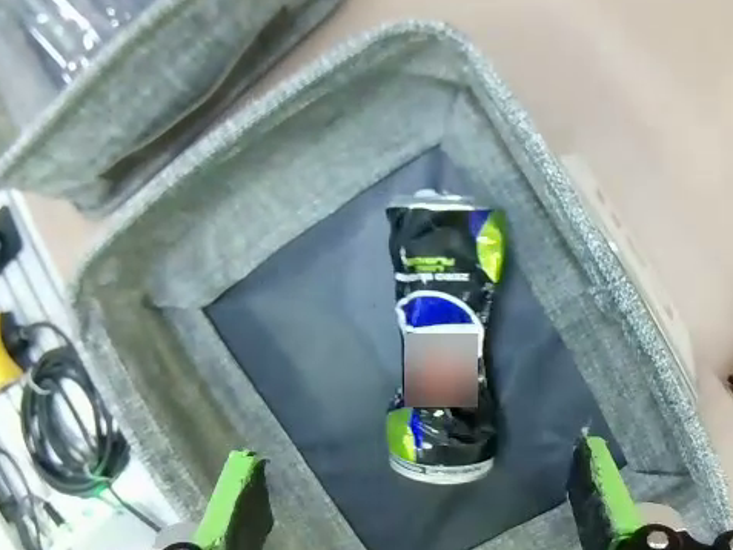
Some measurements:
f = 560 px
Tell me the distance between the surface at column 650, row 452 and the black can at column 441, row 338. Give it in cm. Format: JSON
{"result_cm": 13.4}
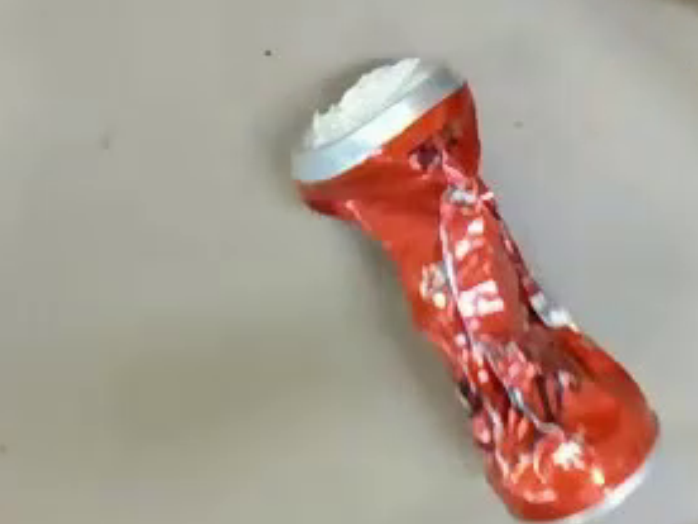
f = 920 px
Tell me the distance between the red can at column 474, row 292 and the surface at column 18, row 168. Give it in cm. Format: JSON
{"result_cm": 13.2}
